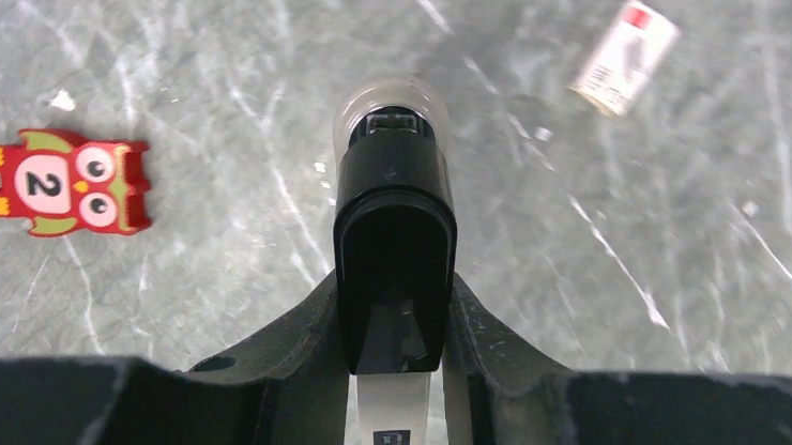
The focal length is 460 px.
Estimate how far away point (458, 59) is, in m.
0.25
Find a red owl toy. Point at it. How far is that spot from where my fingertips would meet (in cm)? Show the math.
Where the fingertips would meet: pixel (401, 279), depth ≈ 14.9 cm
Red owl toy: pixel (76, 185), depth ≈ 23.2 cm
Forward = object depth - fingertip depth = 23.2 - 14.9 = 8.3 cm
Right of the fingertips ≈ -16.8 cm
Down from the fingertips ≈ -3.8 cm
Distance = sqrt(forward^2 + right^2 + down^2) = sqrt(8.3^2 + (-16.8)^2 + (-3.8)^2) = 19.1 cm
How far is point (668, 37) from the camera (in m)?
0.24
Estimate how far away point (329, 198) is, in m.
0.26
